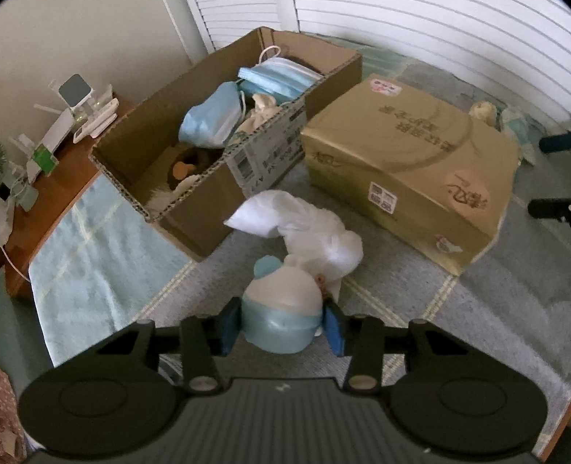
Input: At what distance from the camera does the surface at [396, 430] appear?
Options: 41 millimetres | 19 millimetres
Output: 41 millimetres
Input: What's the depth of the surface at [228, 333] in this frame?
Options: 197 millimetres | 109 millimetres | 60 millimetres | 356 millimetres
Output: 109 millimetres
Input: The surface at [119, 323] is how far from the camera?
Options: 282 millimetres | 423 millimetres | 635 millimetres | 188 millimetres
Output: 188 millimetres
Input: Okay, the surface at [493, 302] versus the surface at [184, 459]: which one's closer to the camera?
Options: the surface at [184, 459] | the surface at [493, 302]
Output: the surface at [184, 459]
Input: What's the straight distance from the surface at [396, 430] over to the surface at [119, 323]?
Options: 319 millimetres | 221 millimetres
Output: 221 millimetres
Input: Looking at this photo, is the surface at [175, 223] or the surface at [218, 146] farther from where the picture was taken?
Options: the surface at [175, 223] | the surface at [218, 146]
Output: the surface at [218, 146]
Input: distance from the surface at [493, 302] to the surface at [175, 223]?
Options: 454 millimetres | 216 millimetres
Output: 216 millimetres
